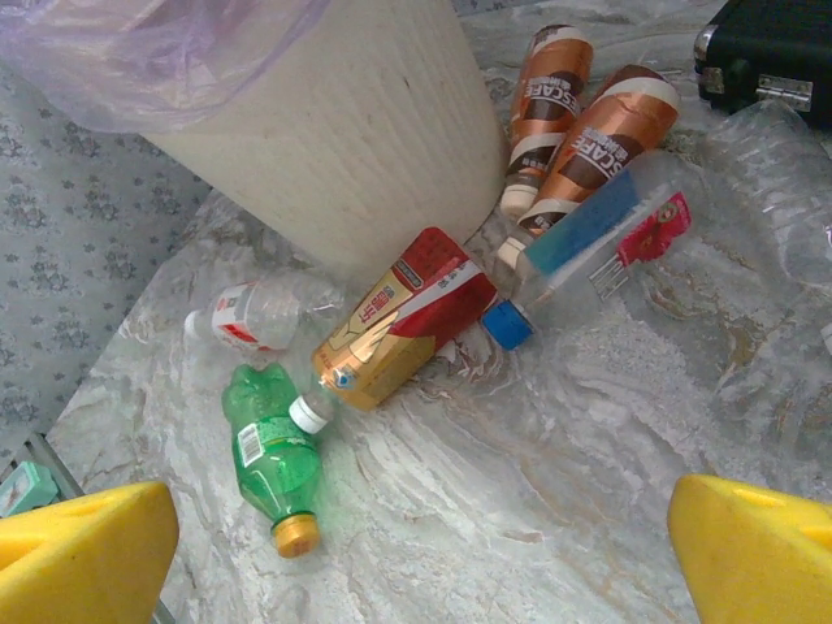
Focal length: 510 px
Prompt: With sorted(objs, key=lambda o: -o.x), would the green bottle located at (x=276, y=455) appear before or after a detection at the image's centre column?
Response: After

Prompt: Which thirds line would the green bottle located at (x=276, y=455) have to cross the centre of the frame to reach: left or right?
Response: Right

